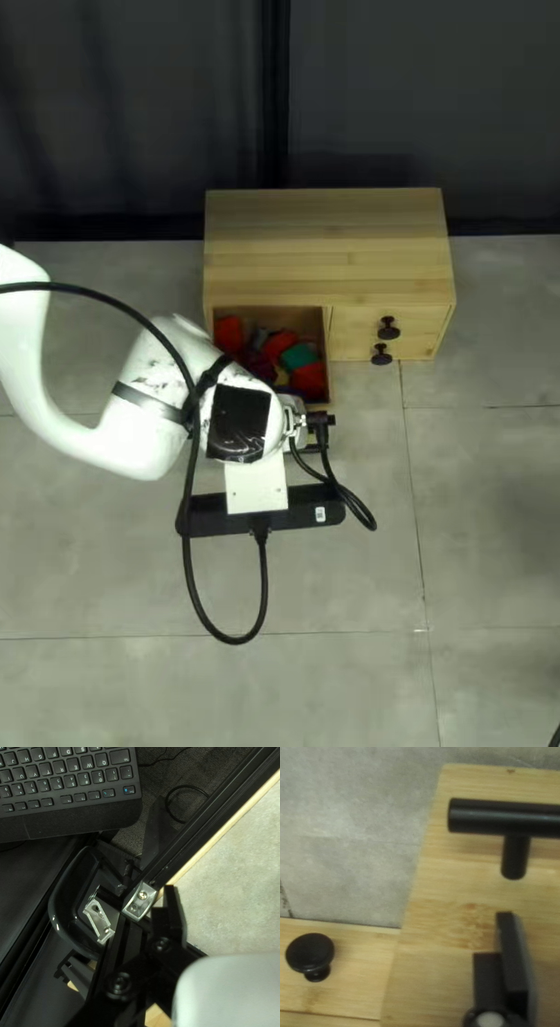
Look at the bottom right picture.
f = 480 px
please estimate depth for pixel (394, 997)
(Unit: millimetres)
Roughly 148 millimetres from the viewpoint.
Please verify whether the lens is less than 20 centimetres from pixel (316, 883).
Nope.
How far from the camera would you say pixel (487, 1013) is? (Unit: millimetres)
Looks like 107 millimetres.
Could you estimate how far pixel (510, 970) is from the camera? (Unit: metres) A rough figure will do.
Its depth is about 0.11 metres.
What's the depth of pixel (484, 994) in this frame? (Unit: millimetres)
The camera is 119 millimetres from pixel (484, 994).
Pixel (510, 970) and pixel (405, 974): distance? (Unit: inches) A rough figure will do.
Roughly 2 inches in a straight line.
